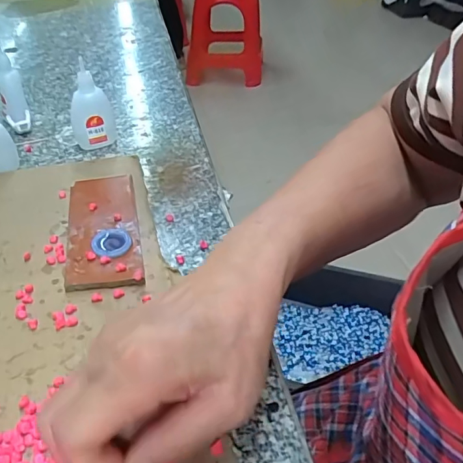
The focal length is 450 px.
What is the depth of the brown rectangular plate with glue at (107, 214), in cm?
37.6
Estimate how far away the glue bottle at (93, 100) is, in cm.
46.9
